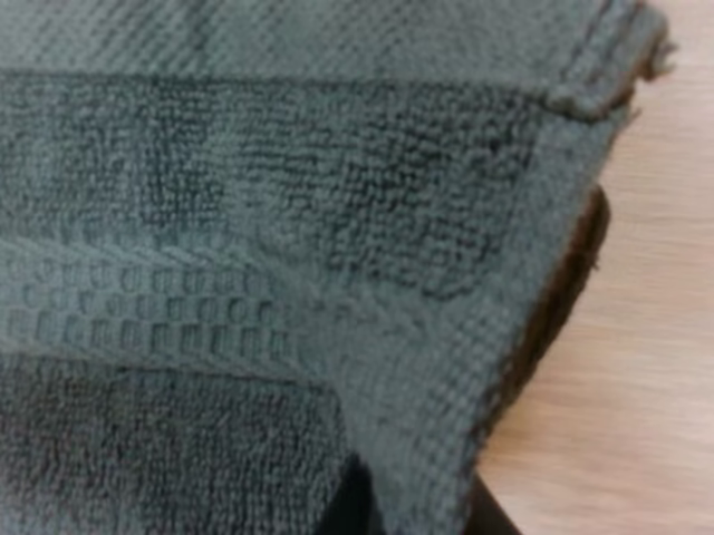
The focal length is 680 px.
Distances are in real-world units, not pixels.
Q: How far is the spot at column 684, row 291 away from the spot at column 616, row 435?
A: 2.0 inches
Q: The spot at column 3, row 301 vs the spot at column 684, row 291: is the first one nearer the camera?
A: Yes
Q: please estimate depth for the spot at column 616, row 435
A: 8.9 inches
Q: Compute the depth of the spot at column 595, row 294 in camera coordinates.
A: 8.2 inches
